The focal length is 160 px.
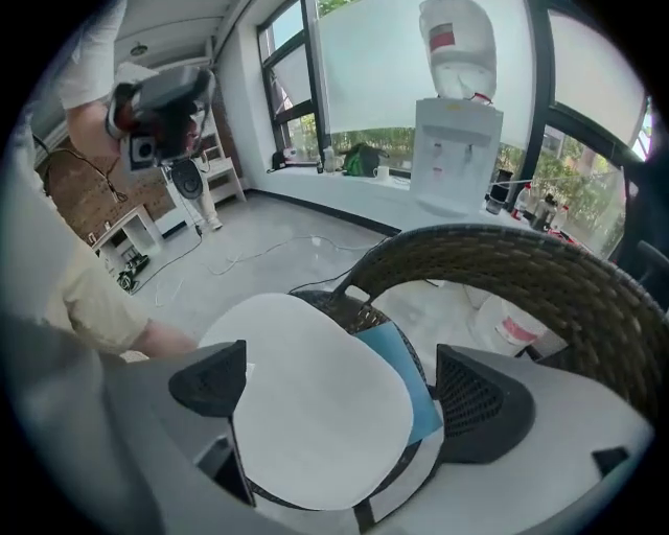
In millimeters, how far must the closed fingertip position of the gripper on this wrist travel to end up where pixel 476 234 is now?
217

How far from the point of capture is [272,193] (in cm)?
200.8

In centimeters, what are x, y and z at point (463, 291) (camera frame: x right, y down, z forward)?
(75.6, 13.0, 78.9)

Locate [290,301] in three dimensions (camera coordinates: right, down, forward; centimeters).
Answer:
(-9.8, 6.7, 31.7)

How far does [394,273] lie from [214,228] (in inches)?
83.80

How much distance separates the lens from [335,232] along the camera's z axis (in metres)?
1.27

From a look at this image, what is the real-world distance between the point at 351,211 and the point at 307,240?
0.46 meters

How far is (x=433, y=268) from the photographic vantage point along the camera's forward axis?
223 millimetres

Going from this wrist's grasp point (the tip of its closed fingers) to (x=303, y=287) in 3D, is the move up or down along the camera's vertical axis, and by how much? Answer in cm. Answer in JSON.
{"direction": "down", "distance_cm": 5.6}

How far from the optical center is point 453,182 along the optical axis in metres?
0.48

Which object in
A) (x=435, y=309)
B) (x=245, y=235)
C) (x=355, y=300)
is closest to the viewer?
(x=355, y=300)

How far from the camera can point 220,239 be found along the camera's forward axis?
4.664 ft

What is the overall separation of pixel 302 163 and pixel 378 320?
6.745 ft

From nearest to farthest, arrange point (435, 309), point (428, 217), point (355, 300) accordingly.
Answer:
point (355, 300), point (428, 217), point (435, 309)

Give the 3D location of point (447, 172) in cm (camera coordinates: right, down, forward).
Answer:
(42.6, -37.0, 47.5)

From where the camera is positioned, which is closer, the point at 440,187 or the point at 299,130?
the point at 440,187

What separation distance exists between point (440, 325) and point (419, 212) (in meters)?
0.56

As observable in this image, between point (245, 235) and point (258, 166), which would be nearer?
point (245, 235)

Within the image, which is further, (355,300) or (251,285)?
(251,285)

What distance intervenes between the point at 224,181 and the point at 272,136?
115.5 cm

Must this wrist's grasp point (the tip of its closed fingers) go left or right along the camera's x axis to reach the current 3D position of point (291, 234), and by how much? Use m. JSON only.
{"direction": "left", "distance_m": 0.389}

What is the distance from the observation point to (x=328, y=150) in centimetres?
113.8

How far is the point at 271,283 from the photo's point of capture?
94.9 centimetres

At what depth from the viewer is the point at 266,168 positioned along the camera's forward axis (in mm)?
1818

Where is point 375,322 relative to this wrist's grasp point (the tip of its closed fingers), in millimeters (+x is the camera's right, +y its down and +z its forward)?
(89, 59, 211)

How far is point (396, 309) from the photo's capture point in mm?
768

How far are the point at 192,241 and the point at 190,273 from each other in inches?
25.78
